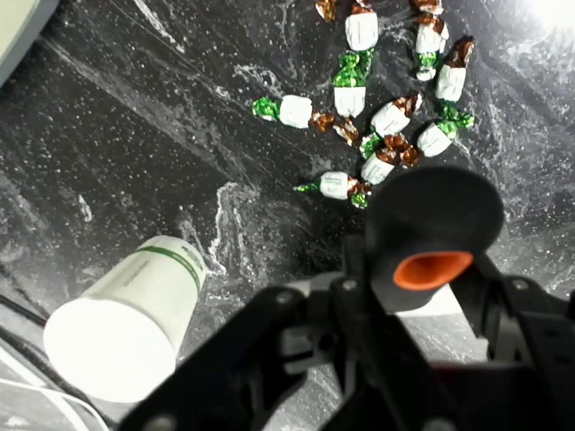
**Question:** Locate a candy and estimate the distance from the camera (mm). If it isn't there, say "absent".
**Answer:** (350, 102), 297mm

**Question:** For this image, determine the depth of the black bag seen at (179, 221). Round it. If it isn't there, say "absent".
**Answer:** absent

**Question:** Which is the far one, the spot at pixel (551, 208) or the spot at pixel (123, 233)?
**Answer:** The spot at pixel (123, 233)

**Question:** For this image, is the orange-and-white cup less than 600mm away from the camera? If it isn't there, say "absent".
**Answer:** absent

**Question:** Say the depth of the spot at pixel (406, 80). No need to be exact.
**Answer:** 299mm

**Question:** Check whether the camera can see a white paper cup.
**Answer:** Yes

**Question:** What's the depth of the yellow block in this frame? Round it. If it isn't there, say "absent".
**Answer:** absent

